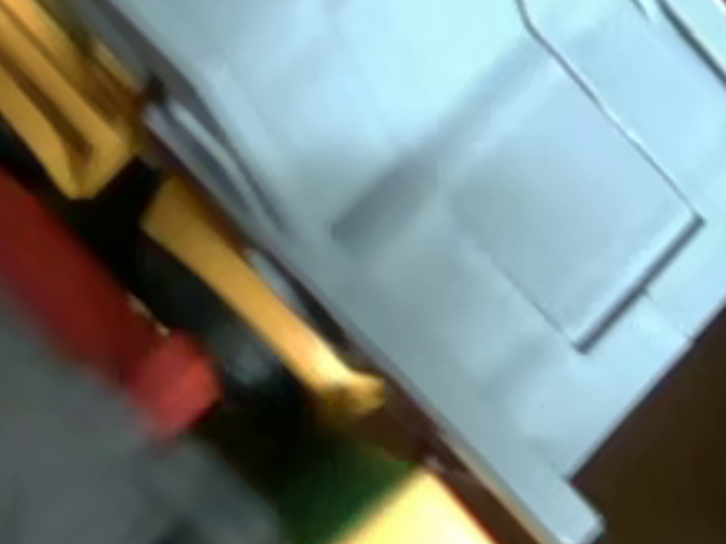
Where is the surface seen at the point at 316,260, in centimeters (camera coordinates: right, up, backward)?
(-0.4, 0.1, -8.9)

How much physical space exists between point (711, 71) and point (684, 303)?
0.068 feet

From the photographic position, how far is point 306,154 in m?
0.09

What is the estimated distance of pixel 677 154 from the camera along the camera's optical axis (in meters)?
0.10

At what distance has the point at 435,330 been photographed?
0.09 m

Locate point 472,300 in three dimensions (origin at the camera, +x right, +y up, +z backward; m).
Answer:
(0.009, -0.002, -0.093)

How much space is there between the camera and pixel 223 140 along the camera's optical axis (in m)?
0.08

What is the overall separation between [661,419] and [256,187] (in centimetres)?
10.0

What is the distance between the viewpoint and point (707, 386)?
6.60 inches

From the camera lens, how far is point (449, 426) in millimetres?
92

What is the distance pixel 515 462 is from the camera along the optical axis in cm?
9.3

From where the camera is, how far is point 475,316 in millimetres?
93

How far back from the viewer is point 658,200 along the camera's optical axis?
0.323 feet

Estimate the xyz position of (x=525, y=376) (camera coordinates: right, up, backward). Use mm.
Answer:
(14, -9, -95)
